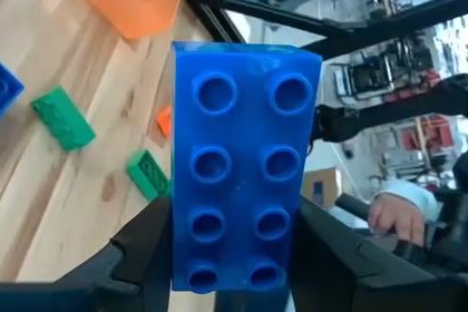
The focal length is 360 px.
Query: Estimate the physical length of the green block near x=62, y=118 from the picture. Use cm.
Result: 6.1
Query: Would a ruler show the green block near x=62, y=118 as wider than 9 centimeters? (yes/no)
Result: no
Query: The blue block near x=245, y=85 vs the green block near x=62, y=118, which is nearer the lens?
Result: blue block
